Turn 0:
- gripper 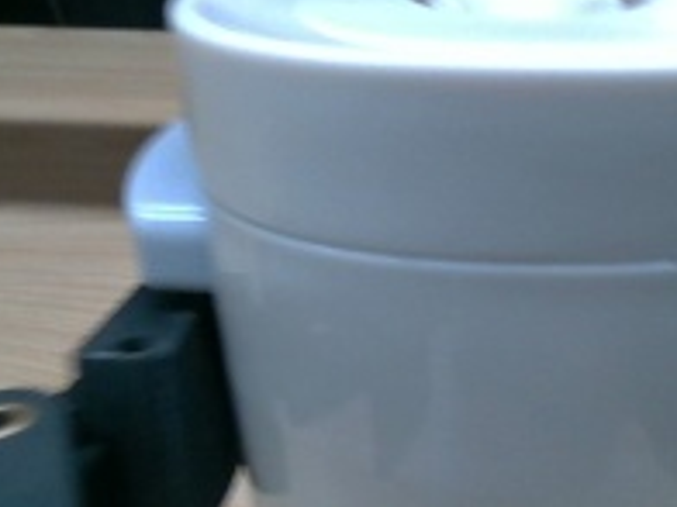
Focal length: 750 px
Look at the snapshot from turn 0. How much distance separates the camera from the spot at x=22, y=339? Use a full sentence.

The camera sees the spot at x=22, y=339 at a depth of 28.2 cm.

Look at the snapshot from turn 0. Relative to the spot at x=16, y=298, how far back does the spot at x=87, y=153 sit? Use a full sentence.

The difference in camera distance, the spot at x=87, y=153 minus the spot at x=16, y=298, is 11.6 cm.

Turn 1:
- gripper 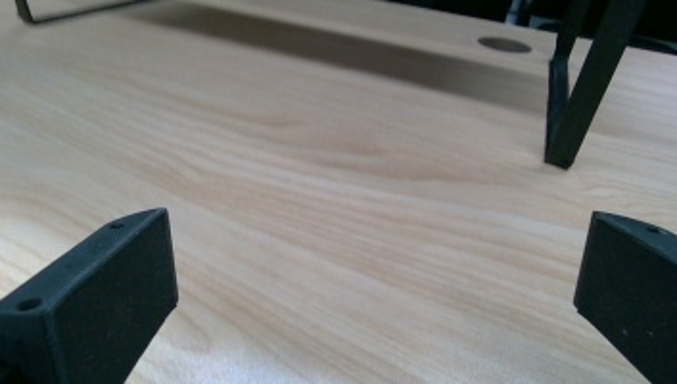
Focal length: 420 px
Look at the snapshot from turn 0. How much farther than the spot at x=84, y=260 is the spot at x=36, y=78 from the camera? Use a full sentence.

Measured from the camera, the spot at x=36, y=78 sits behind the spot at x=84, y=260 by 21.2 cm.

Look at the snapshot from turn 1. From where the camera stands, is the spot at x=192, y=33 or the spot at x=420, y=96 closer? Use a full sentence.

Checking the spot at x=192, y=33 against the spot at x=420, y=96, the one with less depth is the spot at x=420, y=96.

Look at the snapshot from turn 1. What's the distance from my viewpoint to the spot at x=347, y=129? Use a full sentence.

In camera coordinates, the spot at x=347, y=129 has a depth of 32.8 cm.

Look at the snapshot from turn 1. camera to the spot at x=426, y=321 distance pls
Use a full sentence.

Looking through the camera, the spot at x=426, y=321 is about 18.7 cm away.

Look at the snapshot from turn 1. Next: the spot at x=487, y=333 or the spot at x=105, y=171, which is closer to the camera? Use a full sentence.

Comparing how far the spot at x=487, y=333 and the spot at x=105, y=171 are from the camera, the nearer is the spot at x=487, y=333.

